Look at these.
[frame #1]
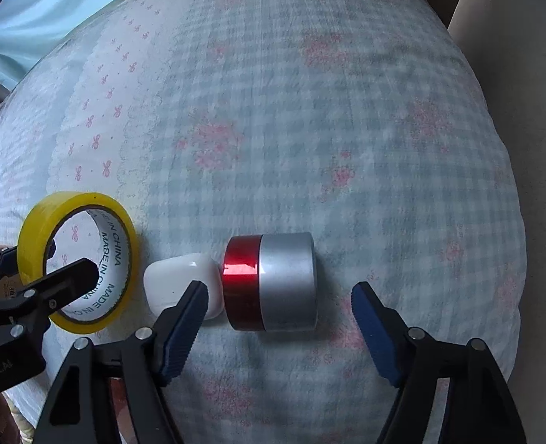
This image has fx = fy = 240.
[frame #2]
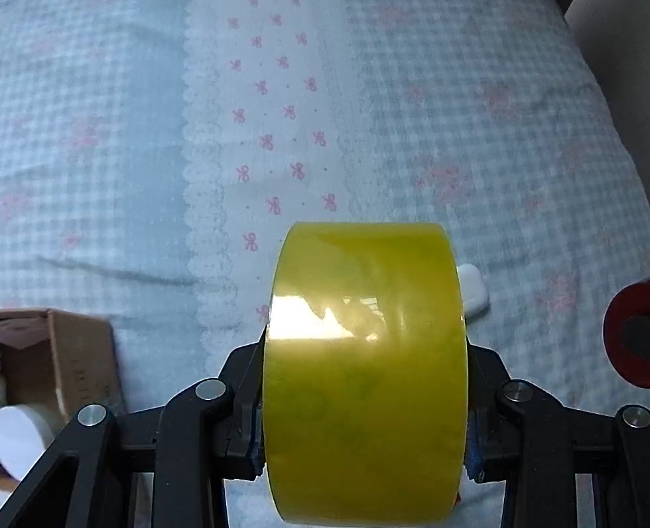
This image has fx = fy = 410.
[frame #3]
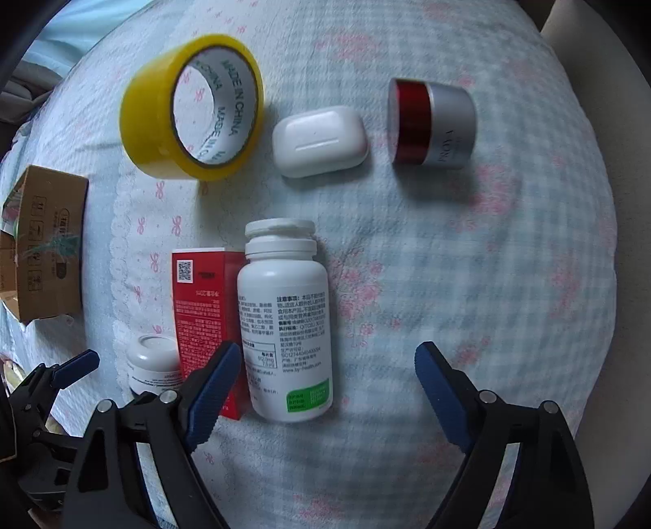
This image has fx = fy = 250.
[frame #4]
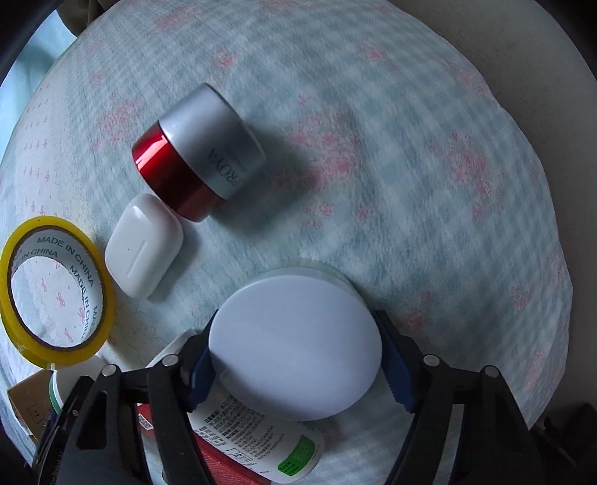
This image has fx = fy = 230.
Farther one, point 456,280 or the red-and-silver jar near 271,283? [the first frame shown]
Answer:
point 456,280
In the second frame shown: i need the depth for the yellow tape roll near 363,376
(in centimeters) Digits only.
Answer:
7.5
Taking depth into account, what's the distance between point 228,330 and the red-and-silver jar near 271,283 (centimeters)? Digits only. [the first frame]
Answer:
7.1
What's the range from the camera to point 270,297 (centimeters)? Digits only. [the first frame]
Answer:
9.7
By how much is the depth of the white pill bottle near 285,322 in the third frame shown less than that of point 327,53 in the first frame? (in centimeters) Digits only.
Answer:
4.5
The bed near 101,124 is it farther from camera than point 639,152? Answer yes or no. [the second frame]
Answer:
no
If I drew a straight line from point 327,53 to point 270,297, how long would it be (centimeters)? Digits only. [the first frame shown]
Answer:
18.9
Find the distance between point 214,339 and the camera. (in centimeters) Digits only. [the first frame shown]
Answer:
14.3
